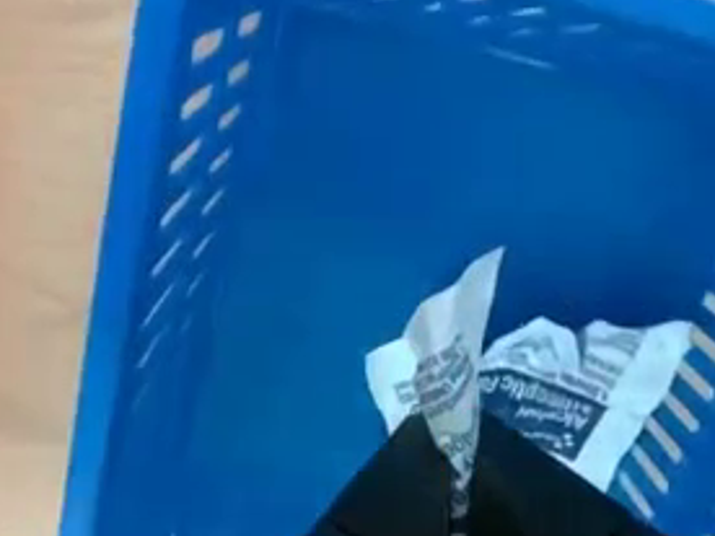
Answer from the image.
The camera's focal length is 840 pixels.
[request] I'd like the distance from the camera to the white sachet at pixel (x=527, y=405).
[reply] 15.7 cm
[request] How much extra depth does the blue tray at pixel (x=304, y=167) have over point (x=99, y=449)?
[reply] 4.7 cm
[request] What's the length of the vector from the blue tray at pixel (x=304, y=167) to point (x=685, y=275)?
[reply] 7.4 cm
